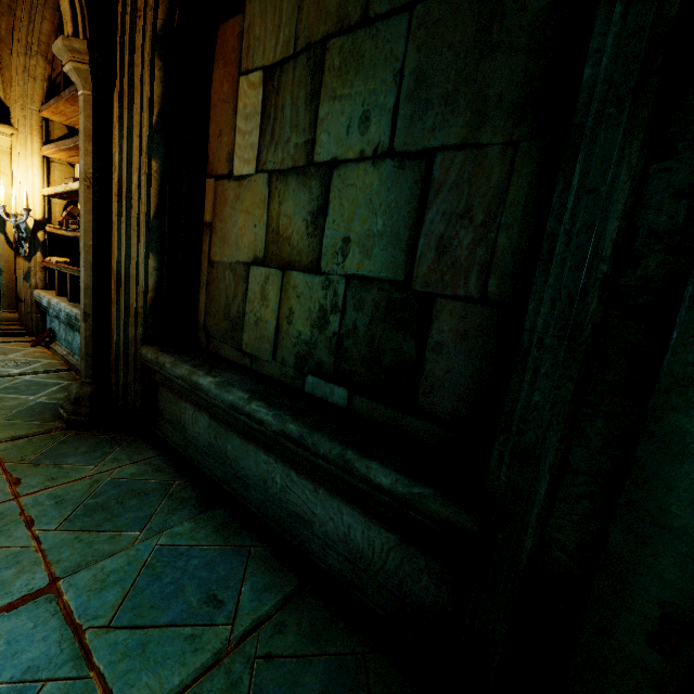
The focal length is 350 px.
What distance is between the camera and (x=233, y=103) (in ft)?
9.69

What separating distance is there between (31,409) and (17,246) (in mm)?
3728

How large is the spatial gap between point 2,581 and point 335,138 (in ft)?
10.2

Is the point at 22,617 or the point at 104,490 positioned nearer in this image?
the point at 22,617

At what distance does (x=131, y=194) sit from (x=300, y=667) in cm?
358

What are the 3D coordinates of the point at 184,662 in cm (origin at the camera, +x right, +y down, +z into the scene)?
(-70, 135, 149)

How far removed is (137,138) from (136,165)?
0.22m

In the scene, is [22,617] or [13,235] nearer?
[22,617]

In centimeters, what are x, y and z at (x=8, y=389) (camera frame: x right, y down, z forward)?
(-378, 48, 388)

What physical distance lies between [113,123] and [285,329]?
2.40 m

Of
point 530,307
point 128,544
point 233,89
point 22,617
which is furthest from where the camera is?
point 233,89

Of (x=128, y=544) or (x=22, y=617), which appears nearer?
(x=22, y=617)

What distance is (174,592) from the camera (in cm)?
179

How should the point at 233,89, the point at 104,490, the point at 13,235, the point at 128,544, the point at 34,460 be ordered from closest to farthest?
1. the point at 128,544
2. the point at 104,490
3. the point at 34,460
4. the point at 233,89
5. the point at 13,235

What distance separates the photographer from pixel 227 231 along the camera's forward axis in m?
3.13

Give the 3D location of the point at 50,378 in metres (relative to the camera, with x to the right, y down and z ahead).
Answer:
(-3.71, 0.40, 4.34)

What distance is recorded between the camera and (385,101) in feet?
6.80

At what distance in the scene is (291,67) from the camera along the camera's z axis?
252 centimetres

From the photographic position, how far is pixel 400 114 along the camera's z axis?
202cm

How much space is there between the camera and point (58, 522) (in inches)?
85.4

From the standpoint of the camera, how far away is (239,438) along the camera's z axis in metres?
2.65

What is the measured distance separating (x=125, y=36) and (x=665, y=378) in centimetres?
411

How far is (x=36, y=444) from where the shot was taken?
295 centimetres
